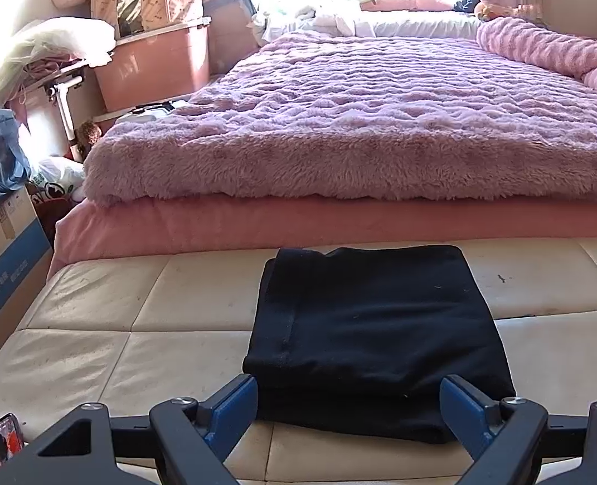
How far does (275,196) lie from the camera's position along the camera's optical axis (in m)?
0.624

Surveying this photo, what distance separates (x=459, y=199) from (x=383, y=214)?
0.401ft

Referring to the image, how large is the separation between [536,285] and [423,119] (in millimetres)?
327

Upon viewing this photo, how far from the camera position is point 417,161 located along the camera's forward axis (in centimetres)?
58.0

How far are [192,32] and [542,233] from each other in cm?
179.6

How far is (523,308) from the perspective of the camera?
40.4 cm

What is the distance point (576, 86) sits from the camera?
1.153 m

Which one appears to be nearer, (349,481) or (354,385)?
(349,481)

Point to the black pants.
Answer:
(373, 333)

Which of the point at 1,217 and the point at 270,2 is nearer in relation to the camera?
the point at 1,217

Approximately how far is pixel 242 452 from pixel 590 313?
39.7 cm

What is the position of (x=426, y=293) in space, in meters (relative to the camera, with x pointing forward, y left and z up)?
(0.405, -0.130, -0.051)

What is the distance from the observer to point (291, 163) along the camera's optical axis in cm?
60.2

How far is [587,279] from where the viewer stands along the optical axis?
1.398 ft

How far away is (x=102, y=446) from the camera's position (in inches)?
2.79

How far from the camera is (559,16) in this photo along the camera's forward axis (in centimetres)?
183.6

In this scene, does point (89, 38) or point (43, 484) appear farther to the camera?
point (89, 38)

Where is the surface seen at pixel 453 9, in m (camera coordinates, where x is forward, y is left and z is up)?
(2.259, -0.951, 1.550)
